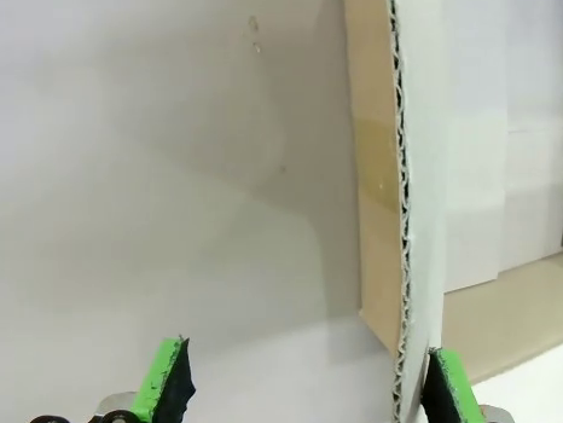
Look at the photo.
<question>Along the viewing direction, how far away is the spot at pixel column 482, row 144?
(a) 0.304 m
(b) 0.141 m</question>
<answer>(a) 0.304 m</answer>
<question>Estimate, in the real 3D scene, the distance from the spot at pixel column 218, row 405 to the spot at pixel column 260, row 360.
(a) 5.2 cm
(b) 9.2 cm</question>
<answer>(a) 5.2 cm</answer>
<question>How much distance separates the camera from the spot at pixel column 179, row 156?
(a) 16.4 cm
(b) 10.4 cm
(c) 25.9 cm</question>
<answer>(c) 25.9 cm</answer>
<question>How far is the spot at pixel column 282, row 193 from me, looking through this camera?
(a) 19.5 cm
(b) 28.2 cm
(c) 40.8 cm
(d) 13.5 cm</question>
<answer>(b) 28.2 cm</answer>
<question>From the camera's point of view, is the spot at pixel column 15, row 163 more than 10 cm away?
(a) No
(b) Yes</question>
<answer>(b) Yes</answer>
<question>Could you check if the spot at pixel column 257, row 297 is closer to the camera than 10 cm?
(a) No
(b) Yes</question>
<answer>(a) No</answer>
